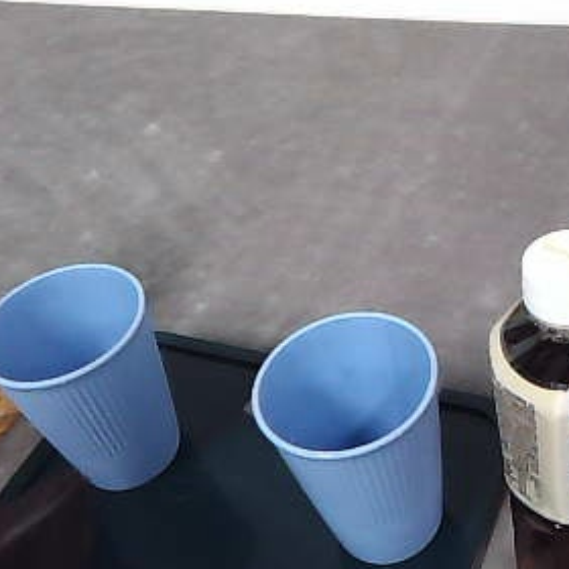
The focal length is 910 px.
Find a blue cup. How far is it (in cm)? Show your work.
Pixel: (68, 342)
Edge pixels: (21, 287), (177, 447)
Apparent span = √((177 - 21)² + (447 - 287)²) = 223 px
Actual span ≈ 11.9 cm
Distance = focal length · actual span / apparent span = 910 · 11.9 / 223 = 48.6 cm
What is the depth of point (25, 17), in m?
0.967
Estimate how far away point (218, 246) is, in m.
0.652
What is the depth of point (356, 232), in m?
0.642
